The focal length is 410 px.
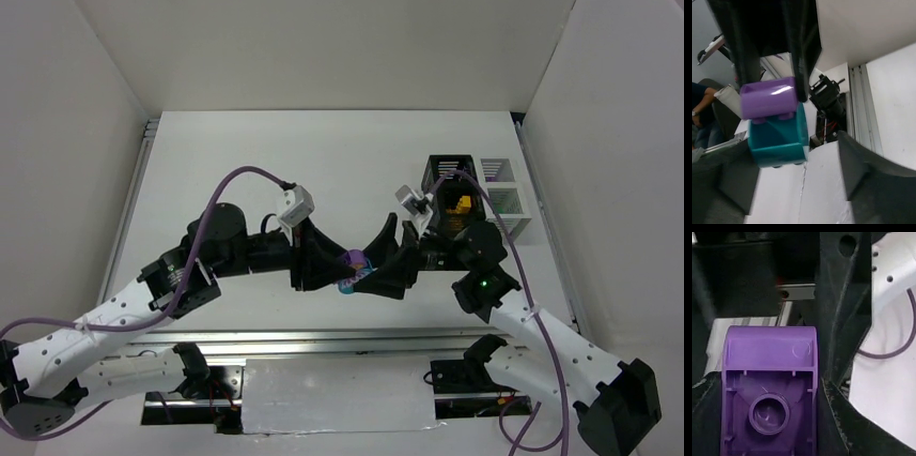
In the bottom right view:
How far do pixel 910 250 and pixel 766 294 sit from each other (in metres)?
0.28

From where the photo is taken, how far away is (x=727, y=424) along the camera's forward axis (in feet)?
0.44

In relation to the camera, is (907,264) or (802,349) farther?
(907,264)

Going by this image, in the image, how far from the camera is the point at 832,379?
18.2cm

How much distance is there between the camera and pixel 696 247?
0.20m

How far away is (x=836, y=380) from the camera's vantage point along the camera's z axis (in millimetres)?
189

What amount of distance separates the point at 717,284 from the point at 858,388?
1.399 ft

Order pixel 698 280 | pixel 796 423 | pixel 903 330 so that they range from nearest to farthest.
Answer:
1. pixel 796 423
2. pixel 698 280
3. pixel 903 330

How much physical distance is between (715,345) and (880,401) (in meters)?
0.43

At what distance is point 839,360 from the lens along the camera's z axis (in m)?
0.20

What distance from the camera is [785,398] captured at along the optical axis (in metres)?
0.14

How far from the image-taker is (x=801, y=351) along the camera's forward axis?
140 mm

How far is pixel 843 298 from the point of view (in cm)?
17.6

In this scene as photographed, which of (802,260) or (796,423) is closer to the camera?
(796,423)

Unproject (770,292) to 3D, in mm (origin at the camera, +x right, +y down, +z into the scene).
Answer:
(-19, -28, 224)

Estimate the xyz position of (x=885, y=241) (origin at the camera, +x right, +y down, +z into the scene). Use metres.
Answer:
(0.091, -0.114, 0.463)

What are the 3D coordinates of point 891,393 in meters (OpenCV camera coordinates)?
(0.133, 0.076, 0.635)

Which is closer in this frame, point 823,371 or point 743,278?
point 823,371

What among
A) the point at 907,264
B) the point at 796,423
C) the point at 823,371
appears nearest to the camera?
the point at 796,423

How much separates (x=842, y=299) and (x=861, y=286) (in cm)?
3.3

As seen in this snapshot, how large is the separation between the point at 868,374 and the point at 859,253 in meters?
0.47

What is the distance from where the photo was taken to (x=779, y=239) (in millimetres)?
200

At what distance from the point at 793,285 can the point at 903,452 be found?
0.16 meters
